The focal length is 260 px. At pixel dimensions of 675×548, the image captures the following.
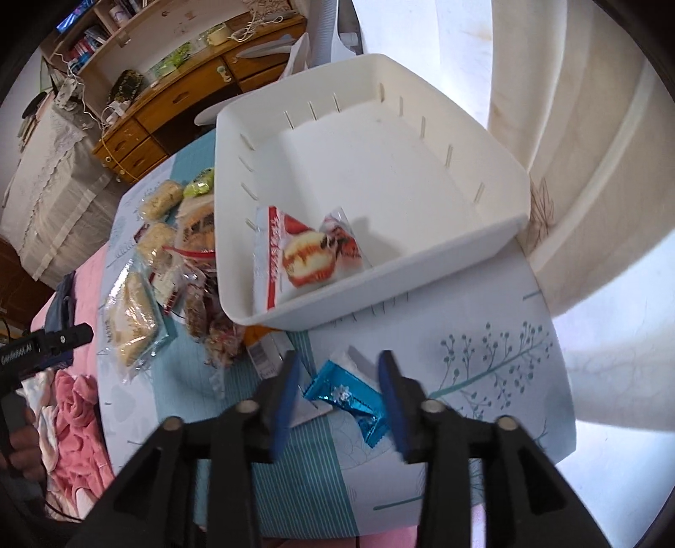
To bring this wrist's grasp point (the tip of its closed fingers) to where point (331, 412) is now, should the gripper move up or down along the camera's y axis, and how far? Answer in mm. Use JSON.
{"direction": "down", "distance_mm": 72}

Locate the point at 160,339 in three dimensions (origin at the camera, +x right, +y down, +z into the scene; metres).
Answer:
(-0.231, 0.064, 0.273)

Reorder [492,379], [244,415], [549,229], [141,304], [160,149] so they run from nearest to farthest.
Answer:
[244,415], [549,229], [492,379], [141,304], [160,149]

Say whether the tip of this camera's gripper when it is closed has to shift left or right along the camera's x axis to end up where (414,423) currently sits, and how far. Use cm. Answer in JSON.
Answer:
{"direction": "right", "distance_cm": 2.3}

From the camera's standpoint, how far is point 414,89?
0.755 ft

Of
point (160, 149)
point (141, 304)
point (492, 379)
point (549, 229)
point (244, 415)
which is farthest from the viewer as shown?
point (160, 149)

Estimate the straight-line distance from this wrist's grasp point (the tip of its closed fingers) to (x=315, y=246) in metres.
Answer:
0.087

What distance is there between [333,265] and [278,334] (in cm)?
8.9

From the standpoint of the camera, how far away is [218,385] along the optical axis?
0.239 m

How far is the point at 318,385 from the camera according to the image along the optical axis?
0.652 ft

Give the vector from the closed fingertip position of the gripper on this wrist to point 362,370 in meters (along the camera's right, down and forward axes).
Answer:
(0.020, 0.034, 0.089)

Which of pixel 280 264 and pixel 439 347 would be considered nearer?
pixel 280 264

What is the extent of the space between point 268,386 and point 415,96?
1.098 ft

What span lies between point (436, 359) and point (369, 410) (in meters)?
0.073

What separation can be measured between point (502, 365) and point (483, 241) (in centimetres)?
11.5

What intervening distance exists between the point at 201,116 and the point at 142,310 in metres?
0.436

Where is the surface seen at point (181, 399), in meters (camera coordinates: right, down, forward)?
(-0.187, 0.130, 0.246)

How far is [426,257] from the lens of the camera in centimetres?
15.0

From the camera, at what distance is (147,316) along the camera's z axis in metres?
0.269

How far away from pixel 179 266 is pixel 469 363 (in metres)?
0.337

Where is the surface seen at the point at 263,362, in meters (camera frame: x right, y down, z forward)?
(-0.067, 0.064, 0.217)

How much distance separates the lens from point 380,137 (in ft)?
0.978

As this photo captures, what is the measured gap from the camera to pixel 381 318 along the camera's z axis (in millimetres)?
229

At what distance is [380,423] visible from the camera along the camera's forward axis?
0.180 m

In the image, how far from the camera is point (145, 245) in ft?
0.987

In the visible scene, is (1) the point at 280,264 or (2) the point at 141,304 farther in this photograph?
(2) the point at 141,304
